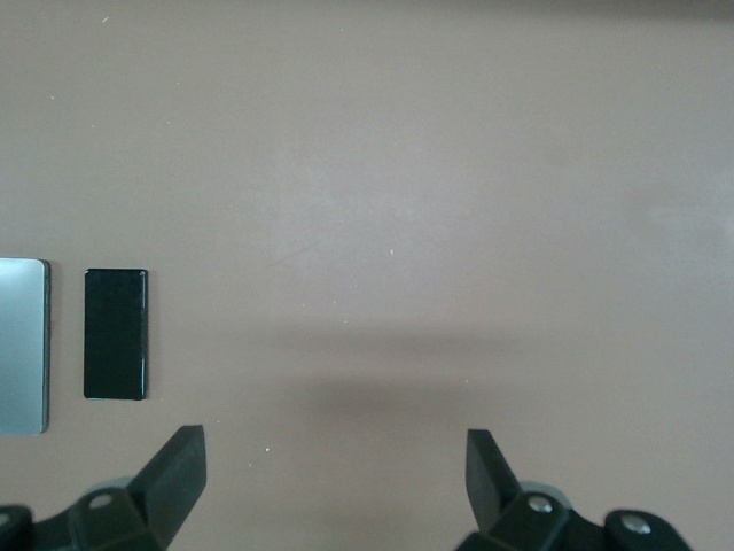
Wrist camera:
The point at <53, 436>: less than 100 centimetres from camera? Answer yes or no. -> yes
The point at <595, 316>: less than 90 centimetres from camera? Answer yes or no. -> yes
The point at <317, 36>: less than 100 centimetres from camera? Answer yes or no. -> yes
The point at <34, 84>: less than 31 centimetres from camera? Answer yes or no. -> no
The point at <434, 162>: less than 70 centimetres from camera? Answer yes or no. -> yes
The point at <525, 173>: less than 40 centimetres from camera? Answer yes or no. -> no
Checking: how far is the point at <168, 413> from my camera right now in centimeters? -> 53.6 centimetres or so.
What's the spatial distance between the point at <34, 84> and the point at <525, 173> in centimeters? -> Roughly 59.0 centimetres in a straight line.
